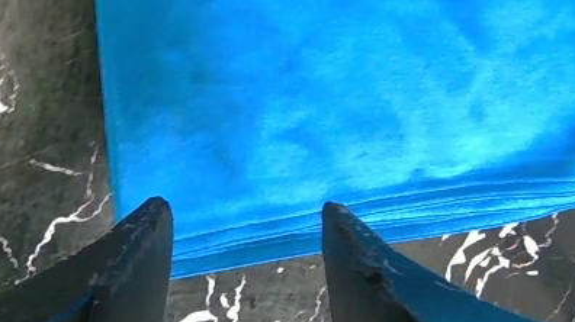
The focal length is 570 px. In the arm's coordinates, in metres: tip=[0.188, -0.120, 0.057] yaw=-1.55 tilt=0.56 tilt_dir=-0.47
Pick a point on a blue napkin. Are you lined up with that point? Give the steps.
Blue napkin: at (424, 9)
Where the gripper would land: (213, 153)
Offset right in the picture ~ 0.075 m
Offset up in the picture ~ 0.045 m
Picture right, in the arm's axes = (cos(yaw), sin(yaw)) = (cos(-1.55), sin(-1.55)) = (0.021, -1.000)
Picture up, in the arm's axes = (-sin(yaw), cos(yaw)) = (1.000, 0.021)
Move = offset right * picture right + offset up * picture up = 0.075 * (0.021, -1.000) + 0.045 * (1.000, 0.021) = (0.047, -0.074) m
Goal = tip + move = (0.188, -0.120) + (0.047, -0.074) = (0.235, -0.194) m
Length of the move = sqrt(0.047**2 + (-0.074)**2) = 0.088 m
Lined up (within 0.02 m)? 0.088 >= 0.02, so no
